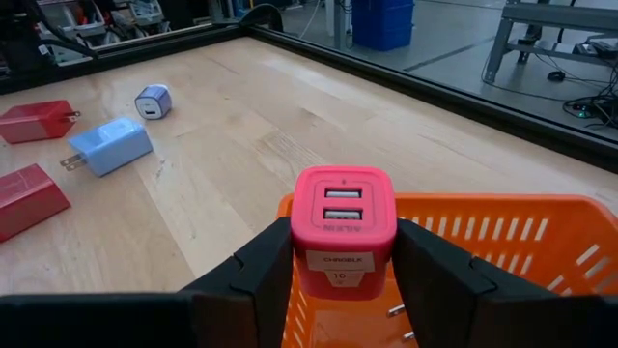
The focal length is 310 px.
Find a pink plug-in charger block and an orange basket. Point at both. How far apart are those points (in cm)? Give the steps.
Pink plug-in charger block: pixel (344, 227), depth ≈ 9.6 cm
Orange basket: pixel (502, 232), depth ≈ 16.1 cm
Offset in the image plane ≈ 9.0 cm
Depth offset = 16.1 - 9.6 = 6.5 cm
Distance = sqrt(offset in the image plane^2 + depth offset^2) = sqrt(9.0^2 + 6.5^2) = 11.1 cm
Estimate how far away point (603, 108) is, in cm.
210.4
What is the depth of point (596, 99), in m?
2.203
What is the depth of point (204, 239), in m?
0.219
